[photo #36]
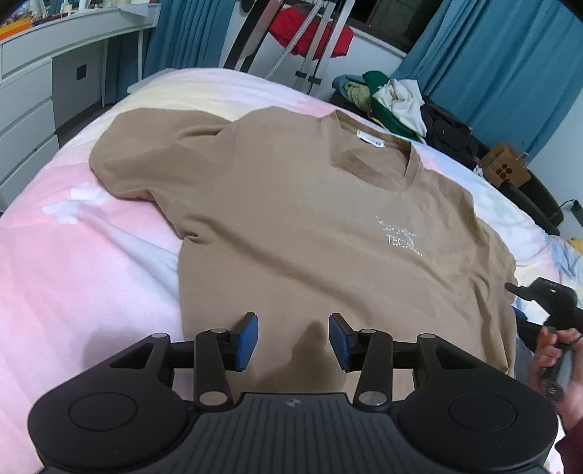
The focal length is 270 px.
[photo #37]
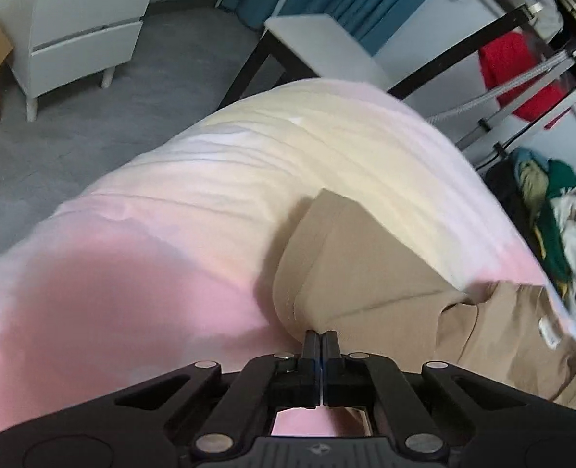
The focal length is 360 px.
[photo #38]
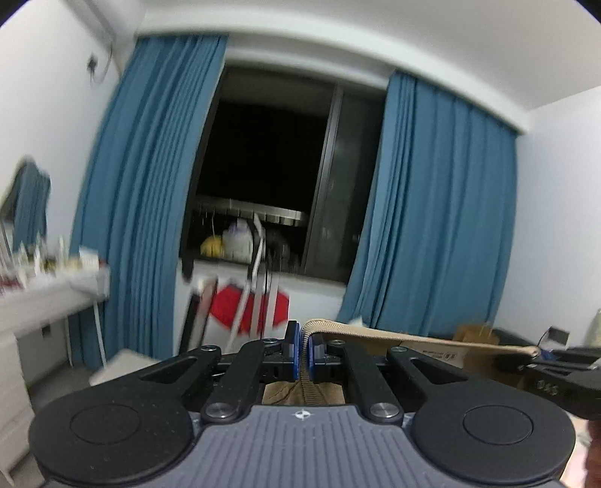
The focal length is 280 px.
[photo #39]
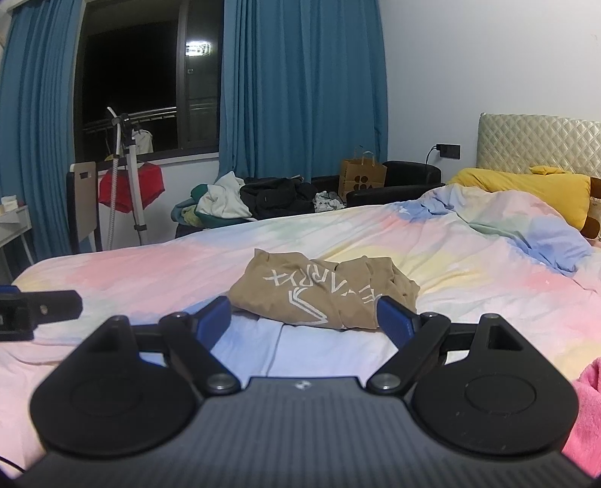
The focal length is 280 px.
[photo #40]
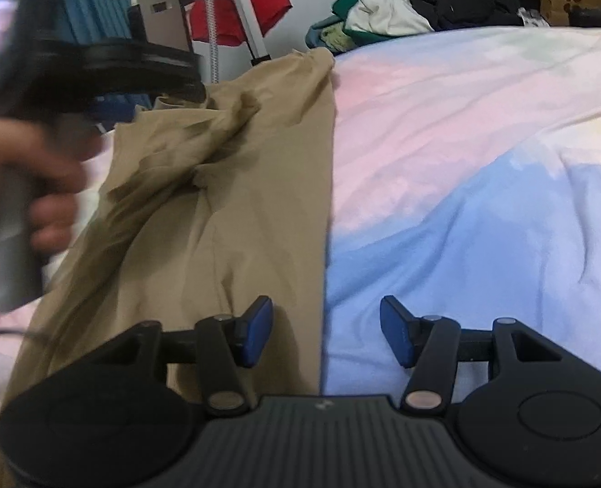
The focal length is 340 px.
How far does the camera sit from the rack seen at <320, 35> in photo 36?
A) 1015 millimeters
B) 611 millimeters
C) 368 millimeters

A) 1015 millimeters

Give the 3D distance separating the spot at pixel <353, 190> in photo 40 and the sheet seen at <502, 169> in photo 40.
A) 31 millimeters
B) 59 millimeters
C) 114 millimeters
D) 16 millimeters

C) 114 millimeters

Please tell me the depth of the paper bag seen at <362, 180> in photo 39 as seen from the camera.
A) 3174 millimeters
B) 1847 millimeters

B) 1847 millimeters

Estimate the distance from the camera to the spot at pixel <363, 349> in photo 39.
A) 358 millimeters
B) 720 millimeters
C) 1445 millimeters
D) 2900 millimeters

A) 358 millimeters

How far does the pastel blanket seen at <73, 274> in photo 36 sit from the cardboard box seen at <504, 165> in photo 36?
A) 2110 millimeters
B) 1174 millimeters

A) 2110 millimeters

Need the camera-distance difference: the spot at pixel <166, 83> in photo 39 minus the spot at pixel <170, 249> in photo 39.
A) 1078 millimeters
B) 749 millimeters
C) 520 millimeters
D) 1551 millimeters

A) 1078 millimeters

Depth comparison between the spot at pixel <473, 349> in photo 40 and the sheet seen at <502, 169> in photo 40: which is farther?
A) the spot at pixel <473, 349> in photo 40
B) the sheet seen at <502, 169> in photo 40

B) the sheet seen at <502, 169> in photo 40

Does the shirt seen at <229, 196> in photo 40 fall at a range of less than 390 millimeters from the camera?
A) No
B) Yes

B) Yes

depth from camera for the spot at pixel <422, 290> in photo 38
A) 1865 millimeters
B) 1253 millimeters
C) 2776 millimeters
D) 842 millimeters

A) 1865 millimeters

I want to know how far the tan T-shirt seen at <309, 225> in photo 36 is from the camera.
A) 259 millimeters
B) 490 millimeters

A) 259 millimeters

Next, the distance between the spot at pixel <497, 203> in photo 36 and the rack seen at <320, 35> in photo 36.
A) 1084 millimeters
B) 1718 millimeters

A) 1084 millimeters

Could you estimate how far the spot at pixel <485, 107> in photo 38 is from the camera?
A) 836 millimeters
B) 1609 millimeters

B) 1609 millimeters

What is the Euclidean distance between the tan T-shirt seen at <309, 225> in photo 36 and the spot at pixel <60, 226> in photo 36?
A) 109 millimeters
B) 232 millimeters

B) 232 millimeters

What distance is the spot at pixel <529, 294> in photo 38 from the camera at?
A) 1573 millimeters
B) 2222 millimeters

A) 1573 millimeters

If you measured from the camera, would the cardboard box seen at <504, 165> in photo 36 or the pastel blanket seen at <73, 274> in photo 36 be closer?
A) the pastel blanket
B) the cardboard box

A) the pastel blanket

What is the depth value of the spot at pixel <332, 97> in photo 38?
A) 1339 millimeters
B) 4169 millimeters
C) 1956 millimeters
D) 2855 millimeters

C) 1956 millimeters

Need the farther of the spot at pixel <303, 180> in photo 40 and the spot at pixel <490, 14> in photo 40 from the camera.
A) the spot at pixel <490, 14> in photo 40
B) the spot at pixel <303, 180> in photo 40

A) the spot at pixel <490, 14> in photo 40

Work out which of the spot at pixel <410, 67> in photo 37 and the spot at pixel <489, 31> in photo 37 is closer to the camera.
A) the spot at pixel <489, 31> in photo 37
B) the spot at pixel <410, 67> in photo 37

A) the spot at pixel <489, 31> in photo 37

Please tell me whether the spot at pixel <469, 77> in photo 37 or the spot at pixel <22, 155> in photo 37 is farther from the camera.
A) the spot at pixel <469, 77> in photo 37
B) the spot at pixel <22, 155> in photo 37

A) the spot at pixel <469, 77> in photo 37

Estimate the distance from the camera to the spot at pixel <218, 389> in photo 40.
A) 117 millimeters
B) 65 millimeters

B) 65 millimeters

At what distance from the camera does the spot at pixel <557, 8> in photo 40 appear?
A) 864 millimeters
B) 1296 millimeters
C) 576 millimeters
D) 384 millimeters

A) 864 millimeters

